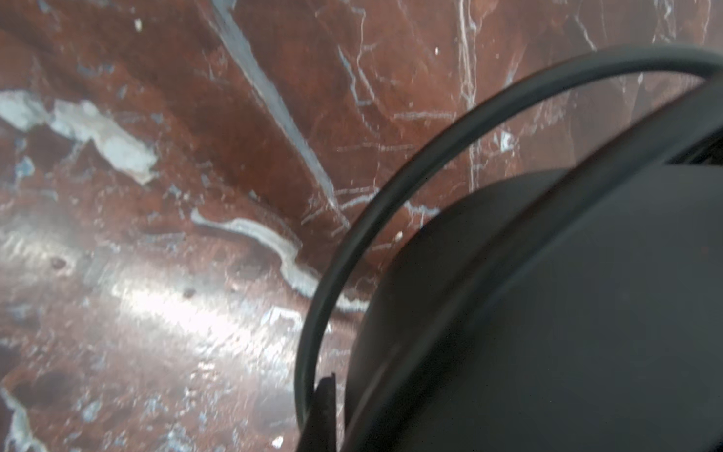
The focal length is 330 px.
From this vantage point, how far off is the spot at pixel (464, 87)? 16 centimetres
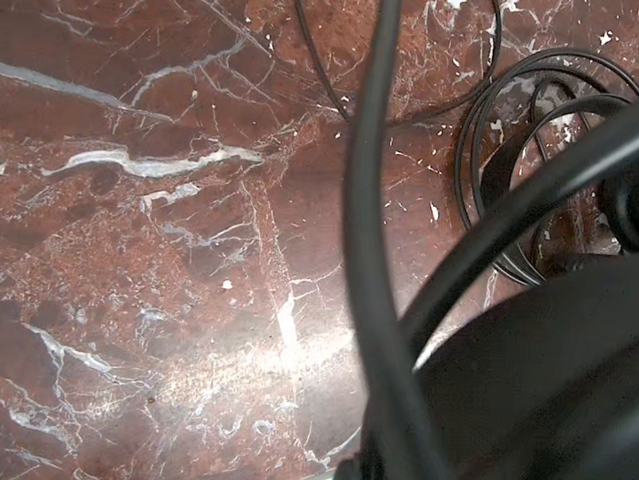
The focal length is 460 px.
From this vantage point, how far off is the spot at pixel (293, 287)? 34 centimetres
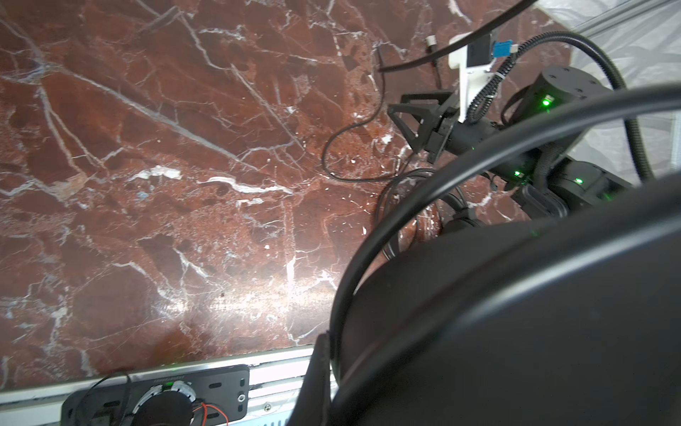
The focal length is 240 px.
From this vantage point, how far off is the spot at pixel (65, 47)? 26 centimetres
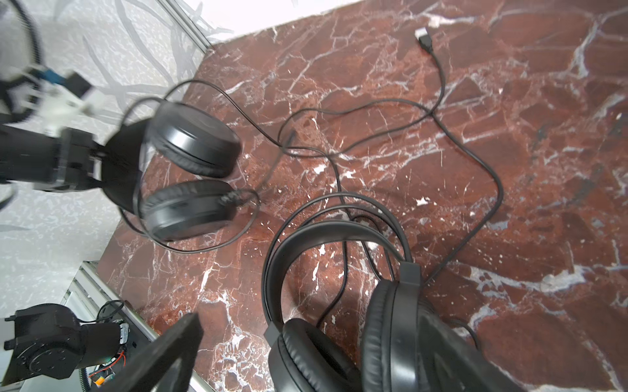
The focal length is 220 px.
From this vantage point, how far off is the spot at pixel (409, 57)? 36 centimetres
